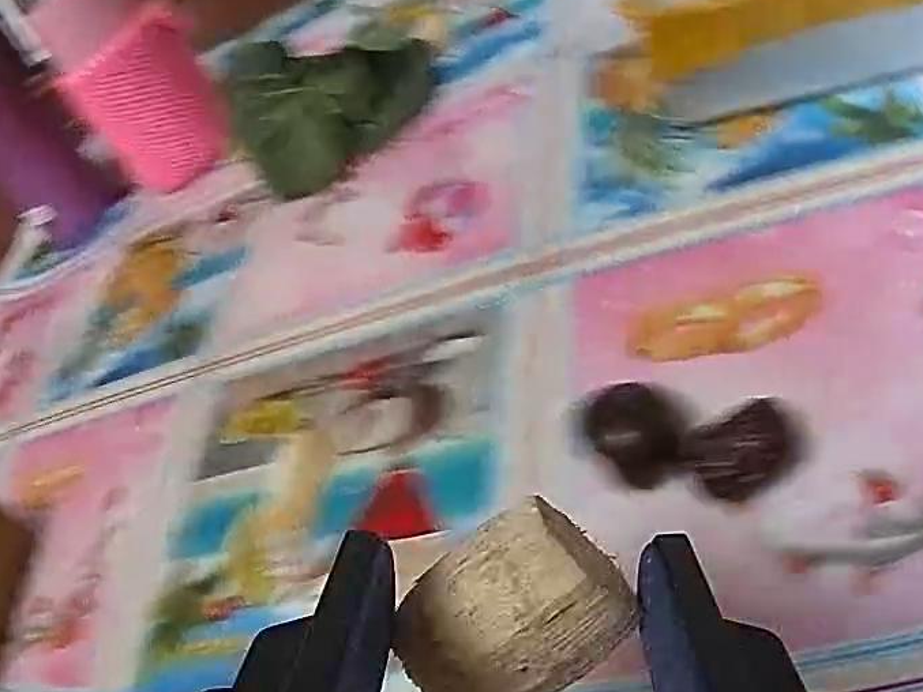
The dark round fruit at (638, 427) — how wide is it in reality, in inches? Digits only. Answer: 1.0
